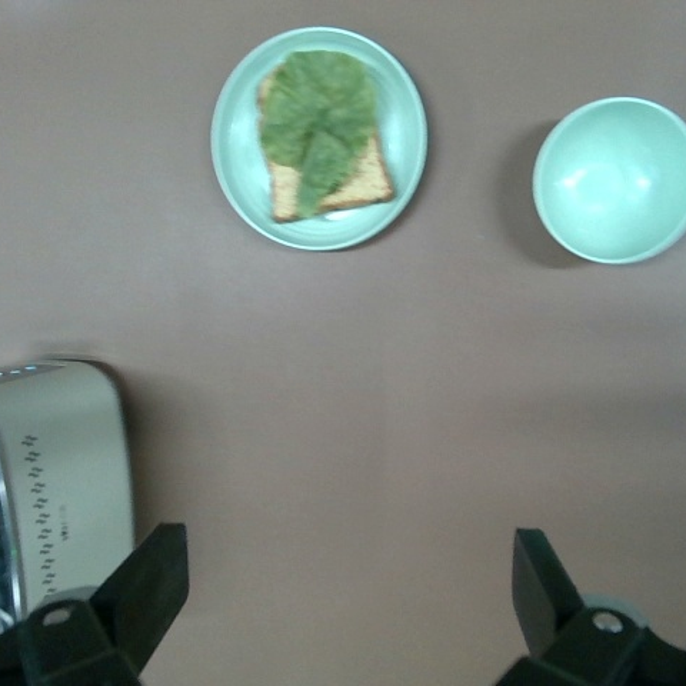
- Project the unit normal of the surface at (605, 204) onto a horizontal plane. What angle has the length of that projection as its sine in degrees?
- About 7°.
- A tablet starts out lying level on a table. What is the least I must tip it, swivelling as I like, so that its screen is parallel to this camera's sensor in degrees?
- About 12°.
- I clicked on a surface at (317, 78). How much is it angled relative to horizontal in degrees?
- About 3°.
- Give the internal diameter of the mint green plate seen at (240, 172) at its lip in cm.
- About 19.2 centimetres.
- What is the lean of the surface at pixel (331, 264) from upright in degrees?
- About 90°.
